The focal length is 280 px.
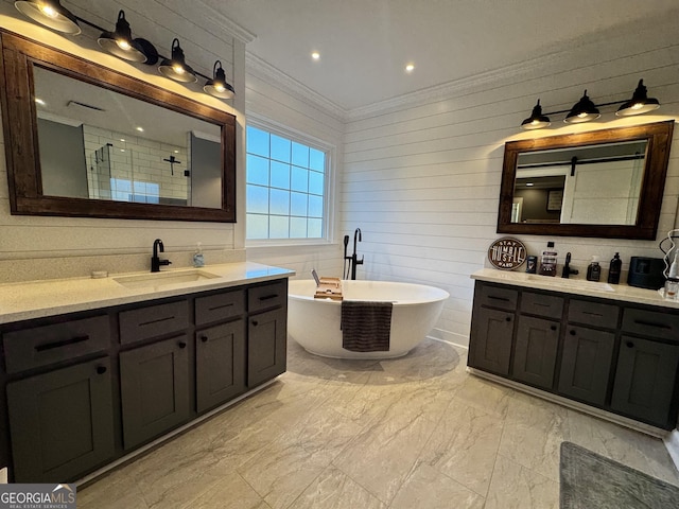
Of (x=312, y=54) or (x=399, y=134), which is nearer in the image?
(x=312, y=54)

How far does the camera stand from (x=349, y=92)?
3254 mm

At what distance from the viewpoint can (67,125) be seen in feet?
5.31

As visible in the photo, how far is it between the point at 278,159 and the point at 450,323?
2706 mm

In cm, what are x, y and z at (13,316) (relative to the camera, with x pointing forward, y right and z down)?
(109, -125, 24)

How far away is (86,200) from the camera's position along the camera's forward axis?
5.55ft

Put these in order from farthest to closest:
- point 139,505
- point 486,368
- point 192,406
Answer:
point 486,368
point 192,406
point 139,505

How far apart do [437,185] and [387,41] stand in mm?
1467

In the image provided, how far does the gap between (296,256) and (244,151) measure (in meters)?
1.33

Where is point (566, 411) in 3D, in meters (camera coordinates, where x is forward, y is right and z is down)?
(2.10, 1.67, 1.16)

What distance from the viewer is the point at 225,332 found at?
1.84 m

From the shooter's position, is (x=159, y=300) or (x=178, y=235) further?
(x=178, y=235)

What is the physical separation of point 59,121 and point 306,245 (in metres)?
2.30

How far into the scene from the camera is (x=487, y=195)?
288 cm

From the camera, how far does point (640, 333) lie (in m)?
1.85

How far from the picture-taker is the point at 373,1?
1935 millimetres

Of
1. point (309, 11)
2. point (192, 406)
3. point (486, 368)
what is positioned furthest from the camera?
point (486, 368)

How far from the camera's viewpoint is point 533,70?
2572 mm

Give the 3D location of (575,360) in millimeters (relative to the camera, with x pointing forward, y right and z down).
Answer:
(2078, 1725, 771)

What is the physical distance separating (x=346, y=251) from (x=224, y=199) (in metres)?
1.87

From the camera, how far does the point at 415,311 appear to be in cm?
255

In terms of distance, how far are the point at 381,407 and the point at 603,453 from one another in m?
1.33

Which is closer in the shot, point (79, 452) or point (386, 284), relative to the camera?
point (79, 452)
